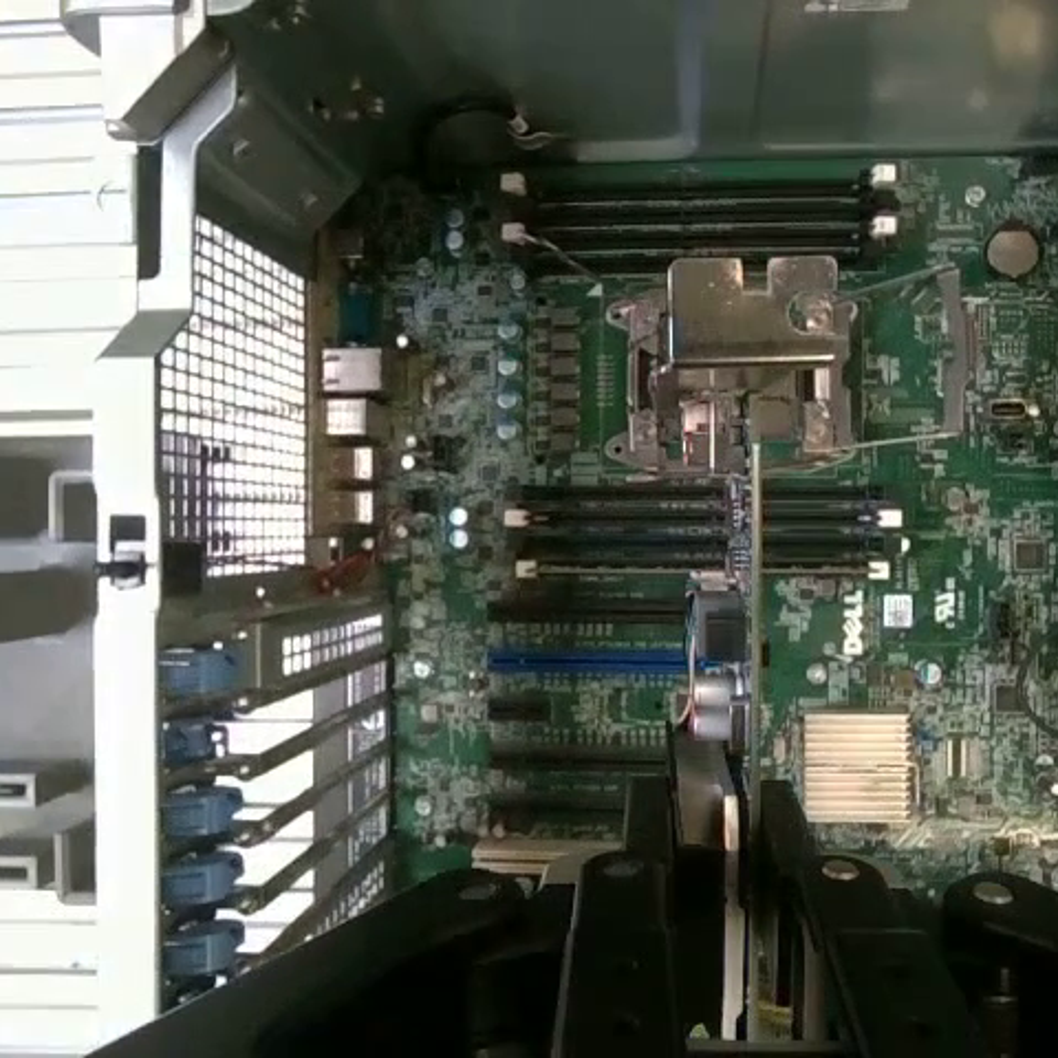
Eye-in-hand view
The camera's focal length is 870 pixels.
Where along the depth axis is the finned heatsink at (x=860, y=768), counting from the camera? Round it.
It's roughly 14 in from the lens.
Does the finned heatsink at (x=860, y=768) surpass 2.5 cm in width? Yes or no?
yes
